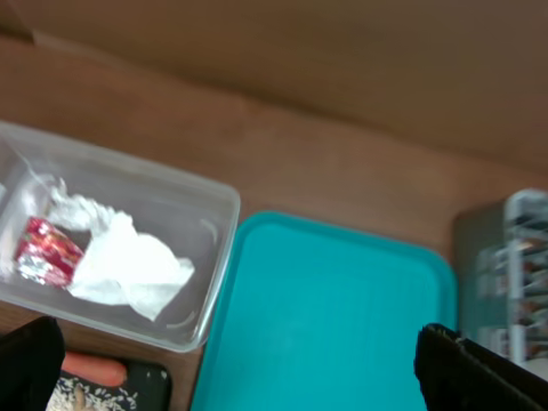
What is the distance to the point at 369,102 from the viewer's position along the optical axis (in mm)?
550

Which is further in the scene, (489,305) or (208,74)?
(208,74)

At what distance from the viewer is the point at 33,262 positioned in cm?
42.4

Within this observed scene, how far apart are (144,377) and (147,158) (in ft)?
0.969

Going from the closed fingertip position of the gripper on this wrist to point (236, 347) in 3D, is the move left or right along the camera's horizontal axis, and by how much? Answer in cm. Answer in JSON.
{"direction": "left", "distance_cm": 3.7}

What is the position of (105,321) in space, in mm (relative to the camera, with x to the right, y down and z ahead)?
(-209, 144, 442)

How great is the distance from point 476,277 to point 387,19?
0.330m

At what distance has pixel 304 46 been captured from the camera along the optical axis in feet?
1.561

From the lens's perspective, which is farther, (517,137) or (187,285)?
(517,137)

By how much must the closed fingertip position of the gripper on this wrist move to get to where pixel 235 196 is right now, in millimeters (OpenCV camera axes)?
(-34, -44, 324)

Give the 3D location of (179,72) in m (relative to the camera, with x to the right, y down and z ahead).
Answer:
(-0.149, -0.210, 0.574)

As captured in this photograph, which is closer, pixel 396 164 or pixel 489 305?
pixel 489 305

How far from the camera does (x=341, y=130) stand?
1.954 feet

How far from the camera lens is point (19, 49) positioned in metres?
0.563

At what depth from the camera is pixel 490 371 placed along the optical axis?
73mm

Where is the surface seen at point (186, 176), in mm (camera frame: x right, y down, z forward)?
(-101, -34, 421)

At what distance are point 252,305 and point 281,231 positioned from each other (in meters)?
0.108

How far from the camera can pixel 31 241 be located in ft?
1.384

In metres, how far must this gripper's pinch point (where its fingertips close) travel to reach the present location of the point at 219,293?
0.385

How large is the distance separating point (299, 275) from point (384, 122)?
10.69 inches

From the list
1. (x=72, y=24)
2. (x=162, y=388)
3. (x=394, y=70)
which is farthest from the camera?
(x=72, y=24)

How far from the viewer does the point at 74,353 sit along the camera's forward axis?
1.358ft

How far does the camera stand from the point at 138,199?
502 millimetres

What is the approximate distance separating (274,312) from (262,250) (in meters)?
0.082

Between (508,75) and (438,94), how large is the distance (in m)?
0.076

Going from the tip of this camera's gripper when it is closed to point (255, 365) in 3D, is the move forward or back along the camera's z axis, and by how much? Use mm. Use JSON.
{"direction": "forward", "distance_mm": 362}

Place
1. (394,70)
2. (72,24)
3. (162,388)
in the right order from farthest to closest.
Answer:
(72,24), (394,70), (162,388)
